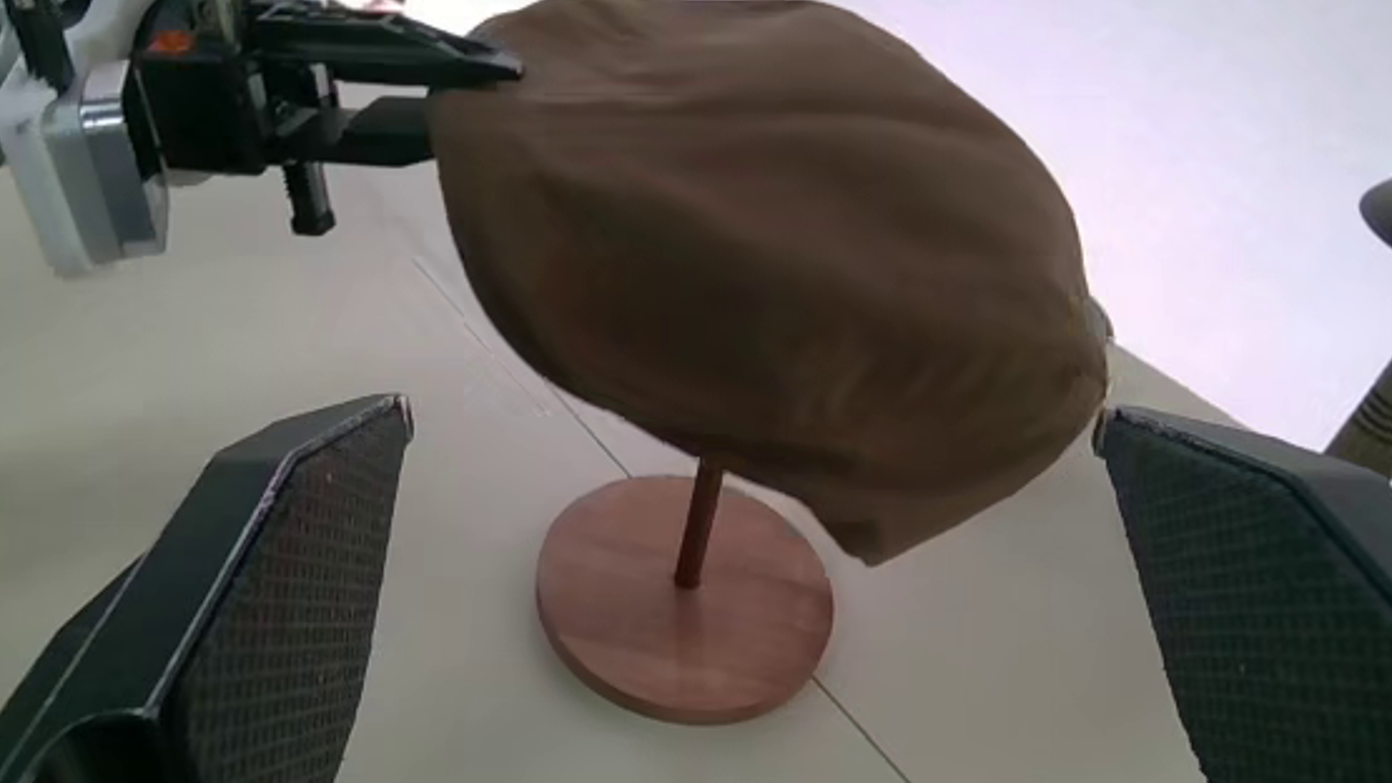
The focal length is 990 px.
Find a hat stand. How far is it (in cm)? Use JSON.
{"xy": [683, 601], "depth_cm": 46.1}
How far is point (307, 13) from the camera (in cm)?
29.8
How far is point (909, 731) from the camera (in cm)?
42.9
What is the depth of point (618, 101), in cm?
30.0
